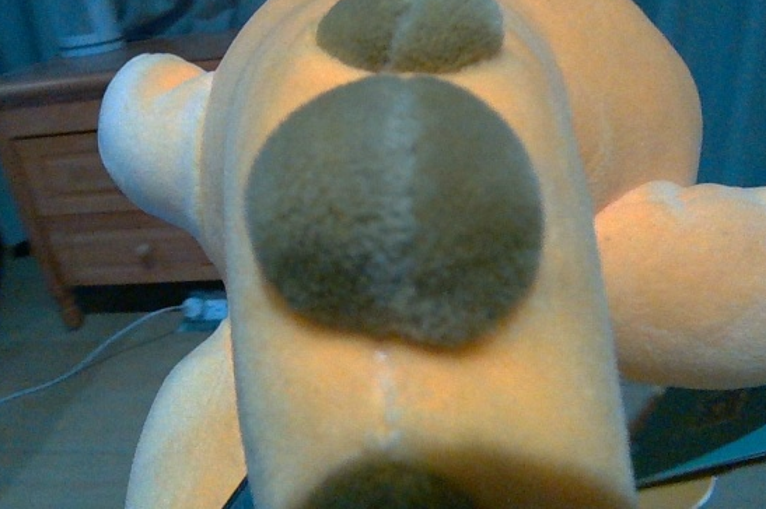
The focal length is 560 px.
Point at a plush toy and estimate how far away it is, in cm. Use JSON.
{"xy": [448, 116], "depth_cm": 5.6}
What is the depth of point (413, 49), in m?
0.062
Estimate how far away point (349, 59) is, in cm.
6.4
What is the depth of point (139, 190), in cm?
13.0
